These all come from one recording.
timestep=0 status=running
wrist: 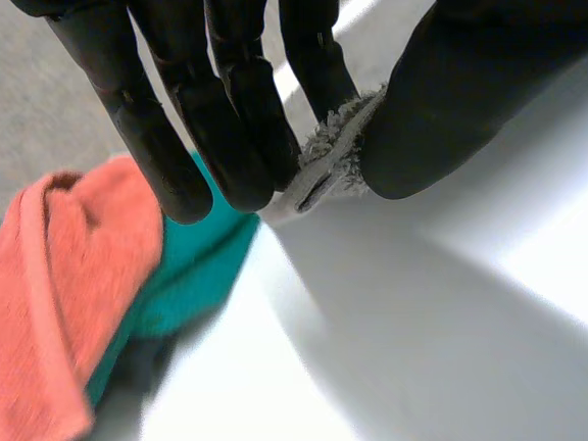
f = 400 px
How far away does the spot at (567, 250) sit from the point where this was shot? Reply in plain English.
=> That's 6.3 inches.
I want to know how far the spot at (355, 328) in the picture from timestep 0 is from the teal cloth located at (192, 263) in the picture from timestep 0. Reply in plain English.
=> 5.3 inches or so.
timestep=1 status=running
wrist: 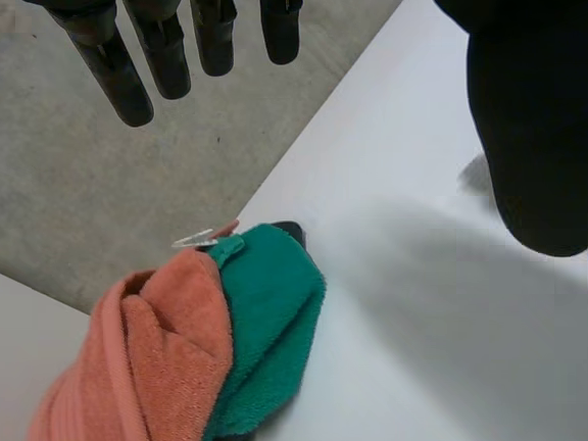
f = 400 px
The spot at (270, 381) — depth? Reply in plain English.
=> Roughly 11.2 inches from the viewpoint.
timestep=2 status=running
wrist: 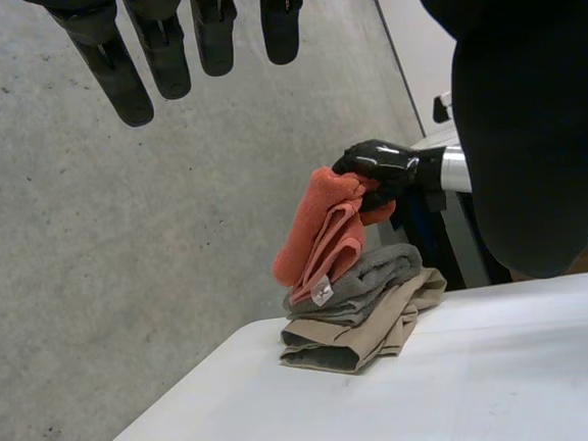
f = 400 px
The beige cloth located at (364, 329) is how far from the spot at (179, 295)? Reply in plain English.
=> I get 17.0 inches.
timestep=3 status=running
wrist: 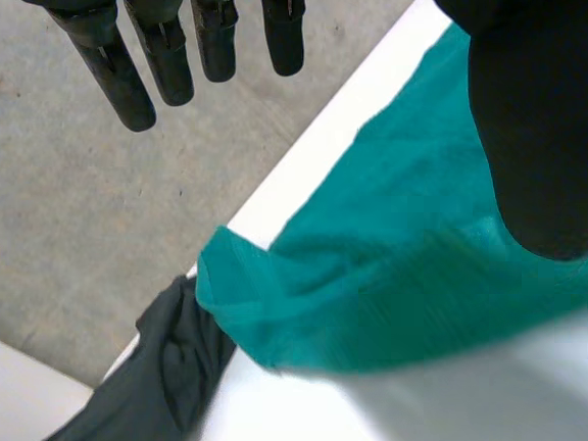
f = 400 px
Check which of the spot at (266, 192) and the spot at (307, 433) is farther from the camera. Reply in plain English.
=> the spot at (266, 192)
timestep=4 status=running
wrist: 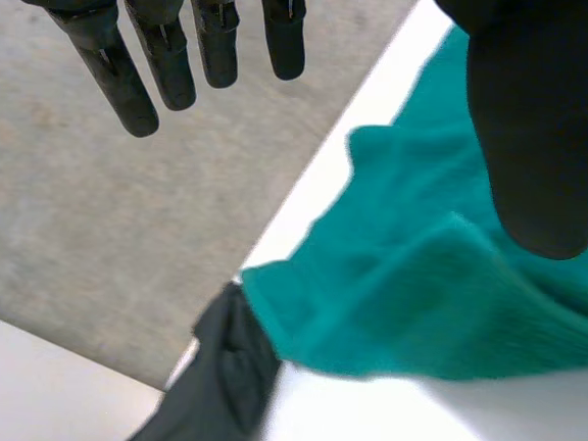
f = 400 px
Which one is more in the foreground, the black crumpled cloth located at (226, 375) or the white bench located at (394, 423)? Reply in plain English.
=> The white bench is nearer the lens.
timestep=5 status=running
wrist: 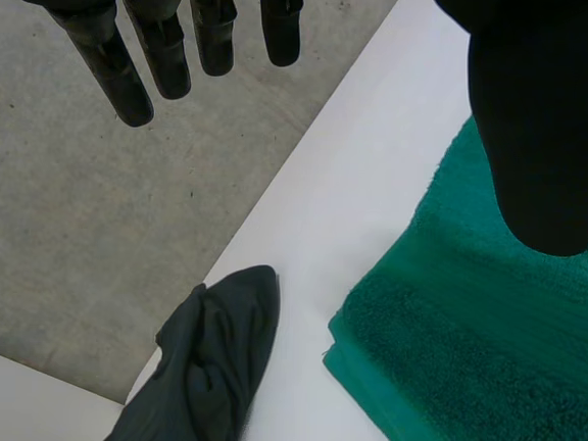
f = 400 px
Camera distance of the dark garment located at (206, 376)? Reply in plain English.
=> Approximately 13.2 inches.
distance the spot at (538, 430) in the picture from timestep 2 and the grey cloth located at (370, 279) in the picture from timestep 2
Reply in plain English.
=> 10.8 inches
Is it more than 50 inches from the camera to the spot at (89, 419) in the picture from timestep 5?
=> no
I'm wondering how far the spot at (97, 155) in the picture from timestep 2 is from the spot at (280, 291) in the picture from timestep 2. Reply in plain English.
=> 22.5 inches
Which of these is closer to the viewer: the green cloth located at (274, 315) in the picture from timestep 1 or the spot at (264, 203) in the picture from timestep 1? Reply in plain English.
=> That's the green cloth located at (274, 315) in the picture from timestep 1.
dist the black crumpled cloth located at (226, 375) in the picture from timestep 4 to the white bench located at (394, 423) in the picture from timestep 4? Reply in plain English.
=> My estimate is 6.7 inches.
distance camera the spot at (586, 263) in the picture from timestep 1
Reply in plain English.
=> The camera is 7.4 inches from the spot at (586, 263) in the picture from timestep 1.
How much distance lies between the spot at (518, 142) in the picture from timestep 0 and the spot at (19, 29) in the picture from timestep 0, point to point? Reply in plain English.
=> roughly 24.2 inches
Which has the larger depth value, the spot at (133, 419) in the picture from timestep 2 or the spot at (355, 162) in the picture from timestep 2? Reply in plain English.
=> The spot at (133, 419) in the picture from timestep 2 is further.
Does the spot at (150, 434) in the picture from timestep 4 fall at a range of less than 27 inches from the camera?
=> yes
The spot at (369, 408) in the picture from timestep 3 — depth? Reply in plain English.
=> I'd estimate 9.5 inches.
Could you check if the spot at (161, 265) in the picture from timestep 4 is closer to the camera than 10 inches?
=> no
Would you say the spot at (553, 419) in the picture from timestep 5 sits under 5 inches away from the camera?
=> no
